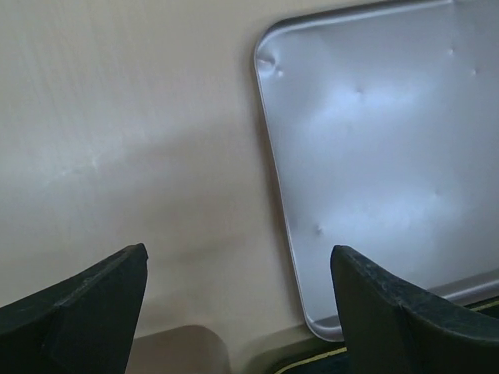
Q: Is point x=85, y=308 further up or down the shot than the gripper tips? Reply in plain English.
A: In the shot, point x=85, y=308 appears further down.
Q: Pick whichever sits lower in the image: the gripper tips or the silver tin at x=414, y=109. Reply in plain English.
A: In the image, the gripper tips appear lower than the silver tin at x=414, y=109.
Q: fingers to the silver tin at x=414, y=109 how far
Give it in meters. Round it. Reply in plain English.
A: 0.15 m, roughly.
